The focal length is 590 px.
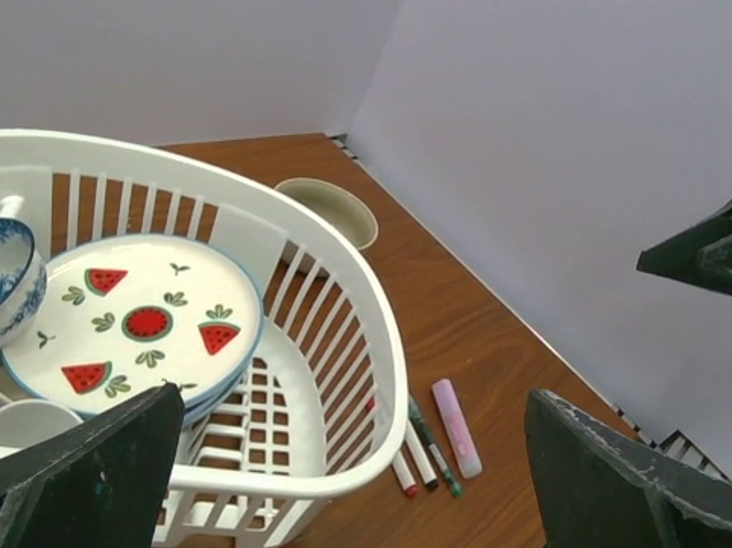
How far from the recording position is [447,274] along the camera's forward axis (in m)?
0.878

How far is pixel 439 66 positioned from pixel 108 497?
928 millimetres

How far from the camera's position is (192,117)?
84.9cm

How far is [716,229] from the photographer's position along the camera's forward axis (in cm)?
39.2

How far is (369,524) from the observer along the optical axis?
0.530 m

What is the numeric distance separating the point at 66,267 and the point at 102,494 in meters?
0.480

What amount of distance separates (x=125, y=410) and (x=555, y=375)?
0.752 m

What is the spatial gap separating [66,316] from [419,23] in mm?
712

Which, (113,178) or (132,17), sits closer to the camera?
(113,178)

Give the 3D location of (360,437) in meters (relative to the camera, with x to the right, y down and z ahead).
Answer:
(-0.005, 0.148, 0.526)

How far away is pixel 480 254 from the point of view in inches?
38.04

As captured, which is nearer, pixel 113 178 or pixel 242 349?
pixel 242 349

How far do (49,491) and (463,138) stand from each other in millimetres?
910

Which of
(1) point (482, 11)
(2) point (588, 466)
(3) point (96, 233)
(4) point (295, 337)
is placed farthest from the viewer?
(1) point (482, 11)

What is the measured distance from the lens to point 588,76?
78.0 centimetres

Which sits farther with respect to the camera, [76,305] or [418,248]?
[418,248]

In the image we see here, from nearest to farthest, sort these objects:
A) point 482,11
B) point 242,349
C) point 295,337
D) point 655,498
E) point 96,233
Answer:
point 655,498 < point 242,349 < point 96,233 < point 295,337 < point 482,11

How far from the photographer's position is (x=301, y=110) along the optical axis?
0.986 meters

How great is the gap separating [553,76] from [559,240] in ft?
0.747

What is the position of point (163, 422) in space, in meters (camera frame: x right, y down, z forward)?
(-0.046, 0.034, 0.134)

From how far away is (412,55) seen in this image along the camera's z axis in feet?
3.198

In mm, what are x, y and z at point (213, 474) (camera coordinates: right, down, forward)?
(-87, 115, 335)

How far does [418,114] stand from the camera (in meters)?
0.995
